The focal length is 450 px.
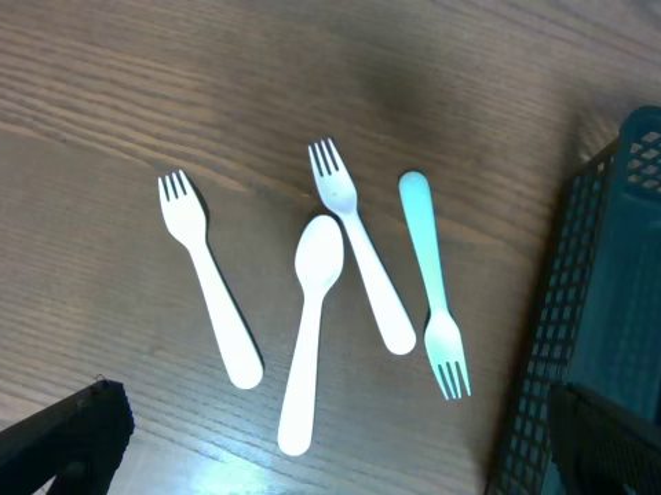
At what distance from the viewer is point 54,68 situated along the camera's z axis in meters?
0.33

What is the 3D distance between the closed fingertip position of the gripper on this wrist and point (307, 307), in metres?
0.22

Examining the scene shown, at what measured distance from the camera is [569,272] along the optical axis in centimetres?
27.9

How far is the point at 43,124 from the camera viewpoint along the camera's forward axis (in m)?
0.32

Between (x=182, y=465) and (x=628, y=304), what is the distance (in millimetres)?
332

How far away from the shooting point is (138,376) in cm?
29.7

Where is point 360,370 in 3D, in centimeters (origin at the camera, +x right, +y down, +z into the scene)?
(2.0, 8.5, 30.7)

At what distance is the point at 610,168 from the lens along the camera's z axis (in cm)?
25.9

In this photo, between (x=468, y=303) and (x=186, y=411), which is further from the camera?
(x=468, y=303)

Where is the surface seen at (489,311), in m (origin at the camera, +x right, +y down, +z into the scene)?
(0.114, 0.046, 0.320)

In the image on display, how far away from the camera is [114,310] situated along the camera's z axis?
0.992 feet

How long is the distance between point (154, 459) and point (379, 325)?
0.564ft

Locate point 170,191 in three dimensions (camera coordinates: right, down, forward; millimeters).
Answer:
(-113, -39, 317)

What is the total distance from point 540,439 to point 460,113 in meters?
0.23

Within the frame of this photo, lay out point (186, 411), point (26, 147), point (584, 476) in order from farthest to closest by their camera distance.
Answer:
point (26, 147) → point (186, 411) → point (584, 476)

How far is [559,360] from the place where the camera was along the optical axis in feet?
0.85

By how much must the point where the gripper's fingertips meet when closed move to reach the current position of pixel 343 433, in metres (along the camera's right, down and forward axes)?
(0.009, 0.092, 0.204)

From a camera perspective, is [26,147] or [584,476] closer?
[584,476]

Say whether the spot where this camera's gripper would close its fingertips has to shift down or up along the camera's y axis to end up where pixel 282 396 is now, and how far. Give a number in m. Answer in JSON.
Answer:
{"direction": "down", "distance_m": 0.067}

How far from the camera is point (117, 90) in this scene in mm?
327

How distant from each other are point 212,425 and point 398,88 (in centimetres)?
27.7

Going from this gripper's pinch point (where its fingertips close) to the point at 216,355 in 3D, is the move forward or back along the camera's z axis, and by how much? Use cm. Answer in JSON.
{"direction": "forward", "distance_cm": 20.7}

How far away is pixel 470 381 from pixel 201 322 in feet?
0.62

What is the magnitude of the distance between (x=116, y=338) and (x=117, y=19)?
23.7 centimetres

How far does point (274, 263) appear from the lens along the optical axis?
0.32 m

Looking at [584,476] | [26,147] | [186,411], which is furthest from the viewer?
[26,147]
